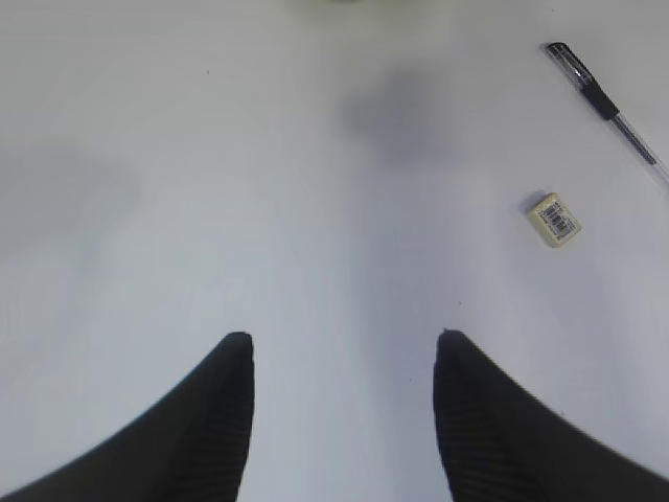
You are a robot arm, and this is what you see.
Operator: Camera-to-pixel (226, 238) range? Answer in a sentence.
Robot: It's roughly 338 millimetres from the lens.
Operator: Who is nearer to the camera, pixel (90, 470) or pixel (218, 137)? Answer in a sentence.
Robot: Pixel (90, 470) is in front.
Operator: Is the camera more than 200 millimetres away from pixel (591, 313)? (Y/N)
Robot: Y
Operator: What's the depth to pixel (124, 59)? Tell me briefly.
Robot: About 340 millimetres from the camera.
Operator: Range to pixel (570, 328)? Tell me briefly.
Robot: 359 millimetres, roughly.
